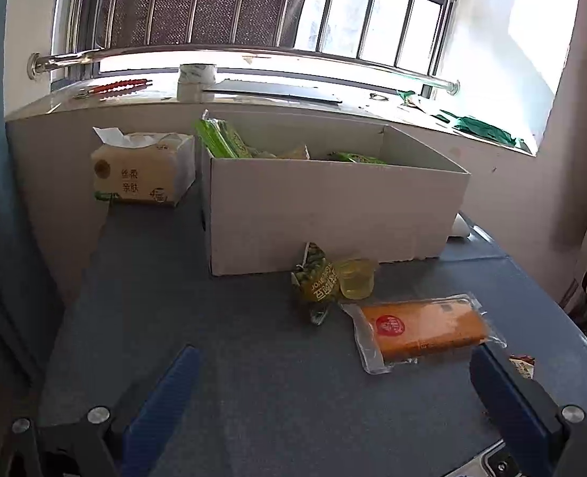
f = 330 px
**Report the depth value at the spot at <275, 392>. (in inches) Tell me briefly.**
Depth: 8.5 in.

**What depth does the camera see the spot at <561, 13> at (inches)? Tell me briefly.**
Roughly 18.2 in.

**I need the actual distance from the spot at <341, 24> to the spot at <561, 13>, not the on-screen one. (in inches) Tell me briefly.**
approx 24.9 in

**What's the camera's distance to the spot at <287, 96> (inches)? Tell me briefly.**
Depth: 23.4 in.

